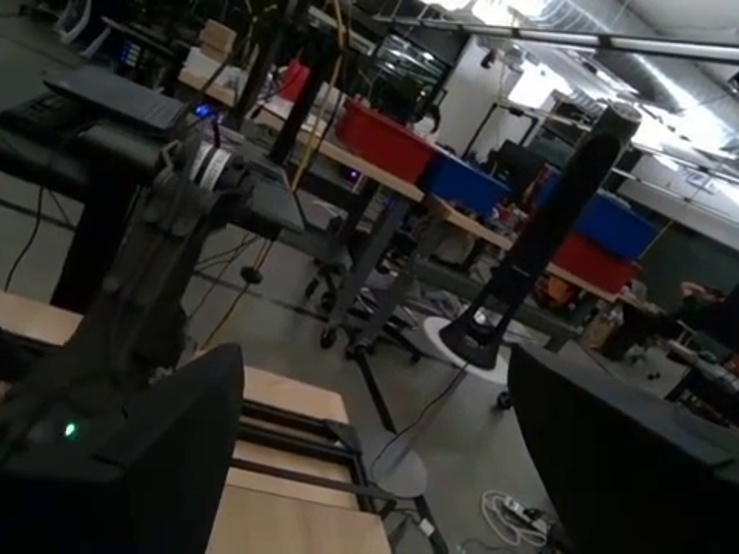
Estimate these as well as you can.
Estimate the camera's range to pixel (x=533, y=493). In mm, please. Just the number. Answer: 2560
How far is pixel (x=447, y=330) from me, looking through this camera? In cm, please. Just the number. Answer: 192.1
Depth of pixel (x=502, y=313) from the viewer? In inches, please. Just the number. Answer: 73.5
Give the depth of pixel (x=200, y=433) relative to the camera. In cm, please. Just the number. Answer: 7.9
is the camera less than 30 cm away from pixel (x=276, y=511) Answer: No.
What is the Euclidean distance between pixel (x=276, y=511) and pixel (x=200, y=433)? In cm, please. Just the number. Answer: 44.0
